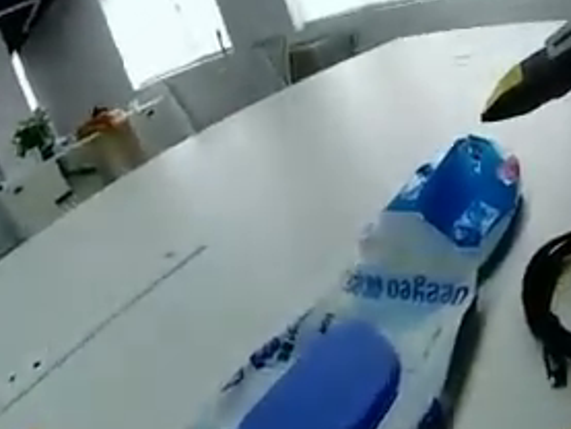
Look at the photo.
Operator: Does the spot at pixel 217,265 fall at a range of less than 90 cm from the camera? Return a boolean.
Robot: True
